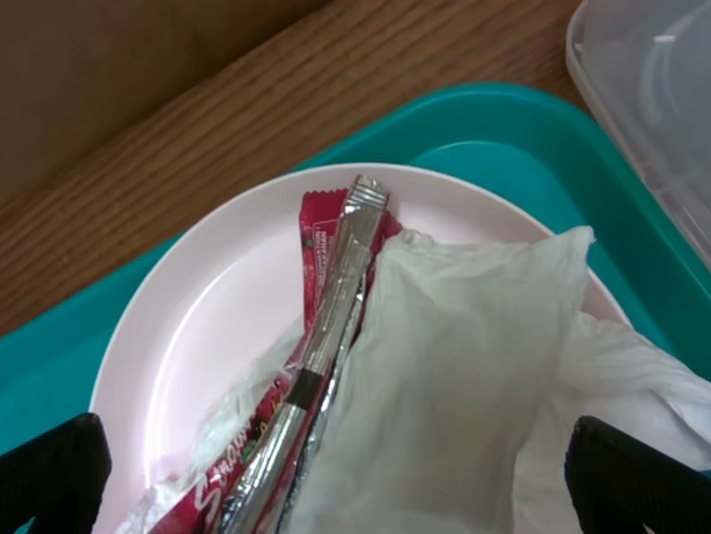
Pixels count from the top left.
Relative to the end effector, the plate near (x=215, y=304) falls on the left.
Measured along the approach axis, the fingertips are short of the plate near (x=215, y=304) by 3.6 in.
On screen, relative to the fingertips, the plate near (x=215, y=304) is higher.
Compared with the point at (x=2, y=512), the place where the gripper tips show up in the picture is higher.
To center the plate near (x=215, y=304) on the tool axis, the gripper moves 1.8 in left and 0.8 in down.
